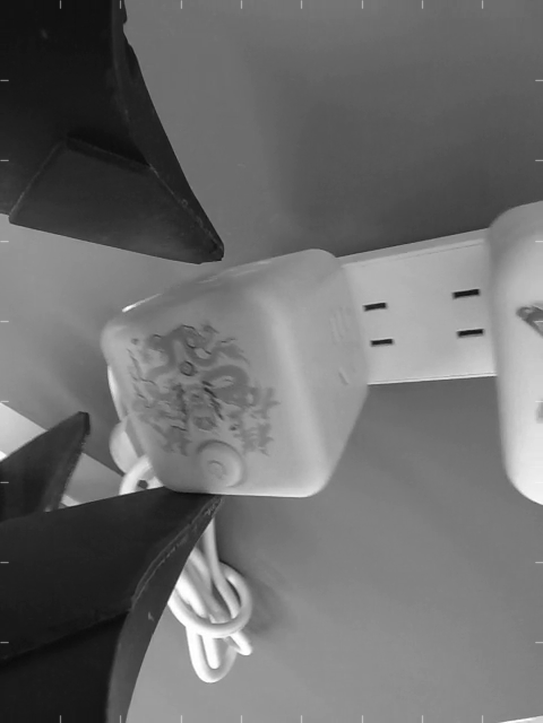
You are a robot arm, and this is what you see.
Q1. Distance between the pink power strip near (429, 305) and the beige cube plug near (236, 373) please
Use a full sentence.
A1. The pink power strip near (429, 305) and the beige cube plug near (236, 373) are 7.1 cm apart.

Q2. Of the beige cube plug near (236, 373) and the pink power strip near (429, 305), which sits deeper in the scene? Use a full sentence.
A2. Between the pink power strip near (429, 305) and the beige cube plug near (236, 373), the one that lies farther from the camera is the pink power strip.

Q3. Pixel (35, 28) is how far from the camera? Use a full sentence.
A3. The camera's distance to pixel (35, 28) comes out to 5.4 cm.

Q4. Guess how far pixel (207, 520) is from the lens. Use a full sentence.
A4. The z-distance from the camera to pixel (207, 520) is 12.6 cm.

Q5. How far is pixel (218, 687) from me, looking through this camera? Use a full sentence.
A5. Pixel (218, 687) is at a depth of 35.8 cm.

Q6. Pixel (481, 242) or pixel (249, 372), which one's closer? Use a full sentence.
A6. Of pixel (249, 372) and pixel (481, 242), nearest the camera position is pixel (249, 372).

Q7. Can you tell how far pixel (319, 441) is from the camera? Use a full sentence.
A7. Seen from the camera, pixel (319, 441) lies at a depth of 10.9 cm.

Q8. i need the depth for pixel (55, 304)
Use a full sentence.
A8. The range from the camera to pixel (55, 304) is 23.9 cm.

